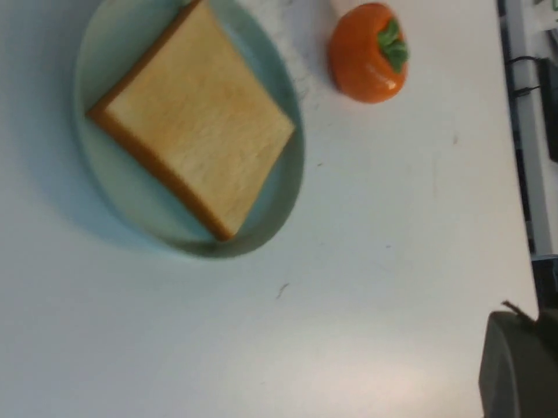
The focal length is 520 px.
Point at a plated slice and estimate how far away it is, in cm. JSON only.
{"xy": [190, 114], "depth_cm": 32.0}
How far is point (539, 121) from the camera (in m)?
1.031
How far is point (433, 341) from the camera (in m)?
0.613
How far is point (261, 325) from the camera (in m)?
0.402
